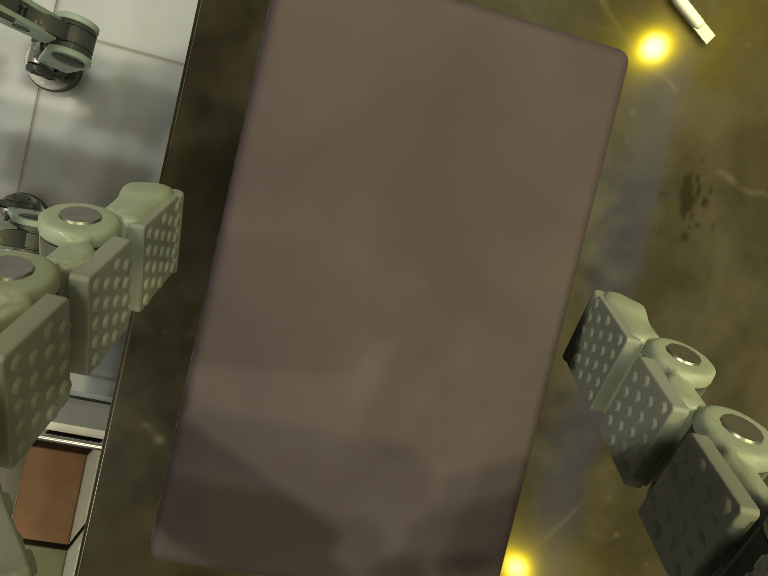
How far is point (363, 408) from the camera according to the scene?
0.121 m

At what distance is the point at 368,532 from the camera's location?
0.403 feet

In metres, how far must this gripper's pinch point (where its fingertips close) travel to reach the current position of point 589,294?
0.189

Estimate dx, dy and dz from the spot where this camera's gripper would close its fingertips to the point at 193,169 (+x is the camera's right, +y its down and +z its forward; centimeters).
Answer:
(-9.0, -5.5, 12.5)

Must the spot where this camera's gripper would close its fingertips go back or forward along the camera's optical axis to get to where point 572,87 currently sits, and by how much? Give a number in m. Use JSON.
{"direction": "back", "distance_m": 0.029}

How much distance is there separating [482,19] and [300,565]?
11.7cm

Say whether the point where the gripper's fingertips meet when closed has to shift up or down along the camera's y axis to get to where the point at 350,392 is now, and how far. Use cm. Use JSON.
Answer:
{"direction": "down", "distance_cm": 2.2}

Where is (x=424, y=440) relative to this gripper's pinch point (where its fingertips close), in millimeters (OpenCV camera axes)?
(8, 32, -27)

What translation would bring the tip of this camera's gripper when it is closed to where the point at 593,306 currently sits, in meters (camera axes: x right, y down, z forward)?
(0.054, 0.005, 0.001)

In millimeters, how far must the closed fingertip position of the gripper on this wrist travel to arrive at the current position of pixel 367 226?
34

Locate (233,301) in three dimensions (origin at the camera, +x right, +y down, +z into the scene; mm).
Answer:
(-30, 3, 115)

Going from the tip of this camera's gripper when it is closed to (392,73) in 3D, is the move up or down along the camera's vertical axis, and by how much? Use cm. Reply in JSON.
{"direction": "up", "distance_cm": 4.2}

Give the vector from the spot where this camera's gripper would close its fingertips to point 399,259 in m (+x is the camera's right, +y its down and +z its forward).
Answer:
(0.003, -0.006, -0.031)

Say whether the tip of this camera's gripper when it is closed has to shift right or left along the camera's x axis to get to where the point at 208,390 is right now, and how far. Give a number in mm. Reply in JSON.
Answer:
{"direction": "left", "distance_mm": 35}

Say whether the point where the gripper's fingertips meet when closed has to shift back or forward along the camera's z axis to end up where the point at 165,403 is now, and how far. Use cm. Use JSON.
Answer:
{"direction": "forward", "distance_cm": 13.2}

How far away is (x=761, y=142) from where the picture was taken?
12.29 inches

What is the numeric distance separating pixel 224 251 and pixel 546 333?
69 millimetres

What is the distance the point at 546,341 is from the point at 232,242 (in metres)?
0.068

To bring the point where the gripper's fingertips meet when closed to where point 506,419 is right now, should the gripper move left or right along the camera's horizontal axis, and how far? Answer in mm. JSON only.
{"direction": "right", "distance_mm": 26}

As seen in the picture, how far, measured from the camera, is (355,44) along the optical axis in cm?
11.5
